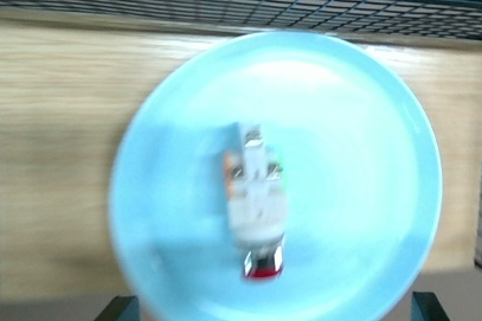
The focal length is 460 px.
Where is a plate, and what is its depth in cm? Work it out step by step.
Pixel: (348, 130)
Endpoints: (109, 196), (441, 196)
Size in pixels = 441 - 109 = 332 px
Real size: about 19.1 cm
Distance = focal length * real size / size in pixels = 460 * 19.1 / 332 = 26.5 cm
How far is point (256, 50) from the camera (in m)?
0.250
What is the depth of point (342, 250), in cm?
28.3
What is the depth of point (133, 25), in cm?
24.4
